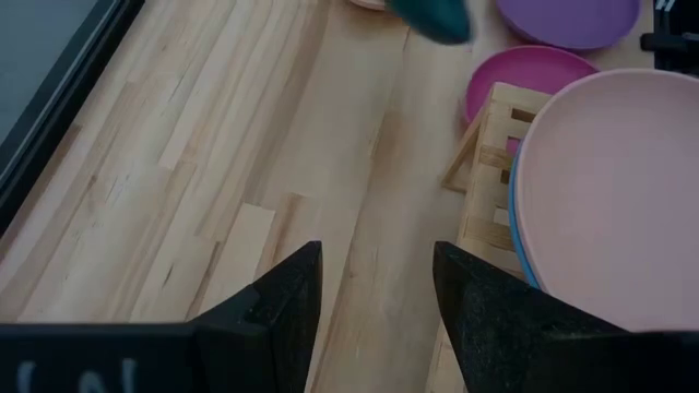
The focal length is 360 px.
Give me the fingertip distance to the pink plate @ (612, 197). (in centimeters) Tell me briefly. Answer: Distance is 17.6 cm.
